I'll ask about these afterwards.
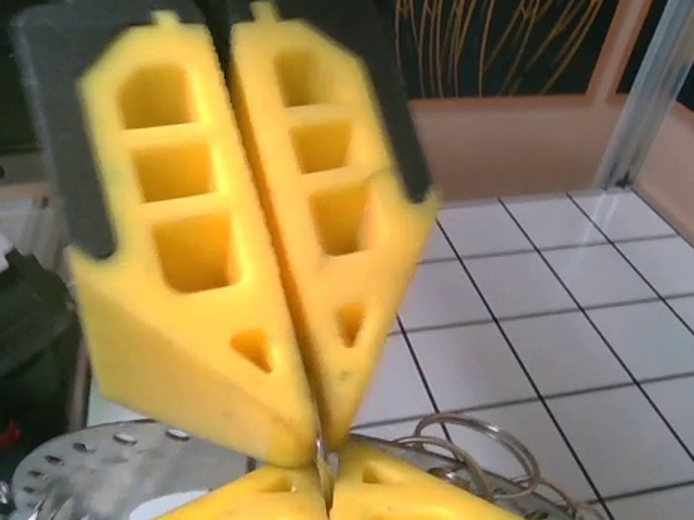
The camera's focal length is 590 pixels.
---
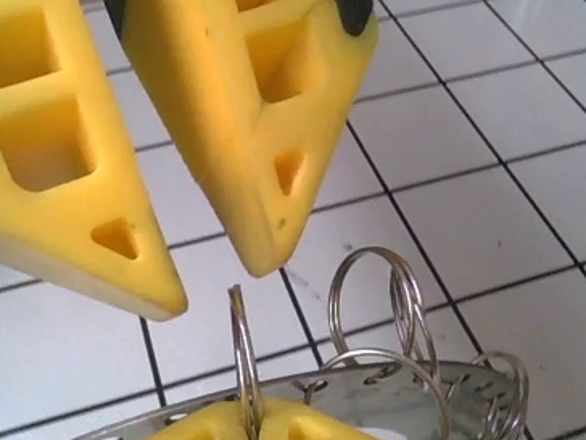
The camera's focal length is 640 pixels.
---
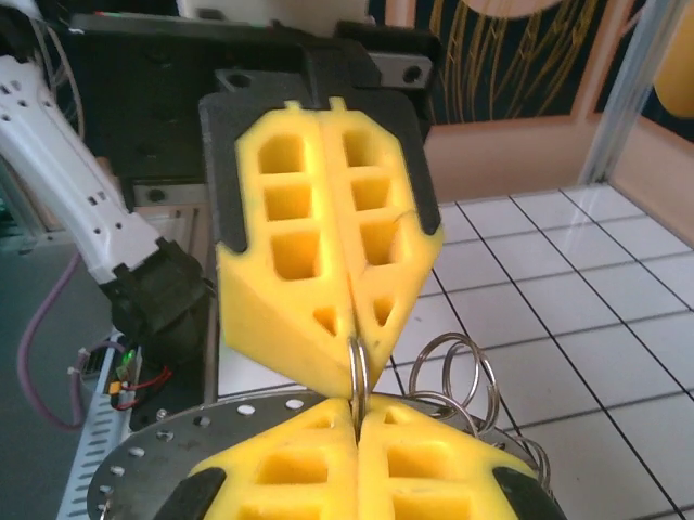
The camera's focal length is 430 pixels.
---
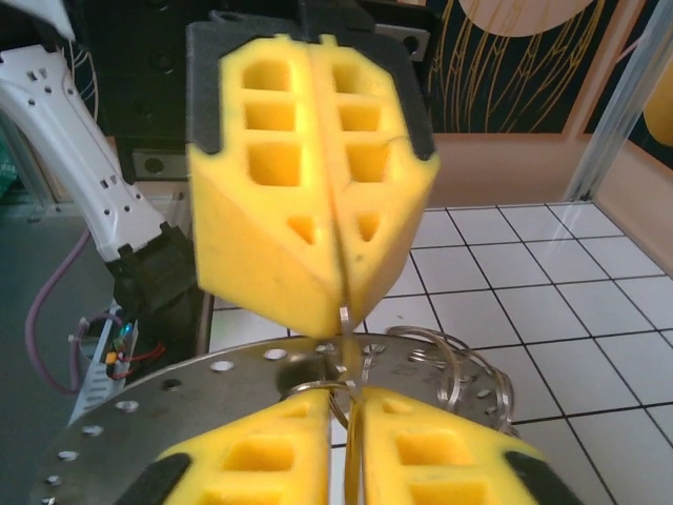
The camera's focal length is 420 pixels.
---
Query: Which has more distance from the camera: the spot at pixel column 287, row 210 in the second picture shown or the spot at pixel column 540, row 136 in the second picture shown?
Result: spot at pixel column 540, row 136 in the second picture shown
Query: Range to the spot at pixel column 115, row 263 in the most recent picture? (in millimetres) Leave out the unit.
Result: 411
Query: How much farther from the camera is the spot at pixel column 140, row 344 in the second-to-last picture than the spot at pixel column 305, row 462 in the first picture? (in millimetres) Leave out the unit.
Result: 363
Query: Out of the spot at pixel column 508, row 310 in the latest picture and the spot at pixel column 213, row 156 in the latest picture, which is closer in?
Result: spot at pixel column 213, row 156 in the latest picture
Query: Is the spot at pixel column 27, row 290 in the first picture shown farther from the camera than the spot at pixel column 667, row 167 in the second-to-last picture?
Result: no
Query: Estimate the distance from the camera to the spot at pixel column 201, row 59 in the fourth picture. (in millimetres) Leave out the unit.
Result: 85
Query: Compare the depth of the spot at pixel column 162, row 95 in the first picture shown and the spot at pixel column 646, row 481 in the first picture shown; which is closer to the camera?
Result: spot at pixel column 162, row 95 in the first picture shown
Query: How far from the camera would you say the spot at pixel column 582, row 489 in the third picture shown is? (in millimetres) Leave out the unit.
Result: 387
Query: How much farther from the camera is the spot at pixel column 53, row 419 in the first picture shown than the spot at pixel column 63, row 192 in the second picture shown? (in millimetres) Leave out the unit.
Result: 390
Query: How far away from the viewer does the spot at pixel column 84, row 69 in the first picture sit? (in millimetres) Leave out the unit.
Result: 78
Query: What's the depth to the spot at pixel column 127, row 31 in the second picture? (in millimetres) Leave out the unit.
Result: 119
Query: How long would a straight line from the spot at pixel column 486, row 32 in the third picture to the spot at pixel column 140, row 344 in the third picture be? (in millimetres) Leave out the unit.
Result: 649
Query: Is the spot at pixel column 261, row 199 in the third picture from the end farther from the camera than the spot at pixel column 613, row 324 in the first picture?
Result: no
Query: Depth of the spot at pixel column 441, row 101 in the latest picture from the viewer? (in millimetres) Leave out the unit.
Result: 708
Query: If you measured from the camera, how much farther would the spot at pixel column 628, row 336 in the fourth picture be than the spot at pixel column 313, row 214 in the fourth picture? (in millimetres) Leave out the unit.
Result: 483
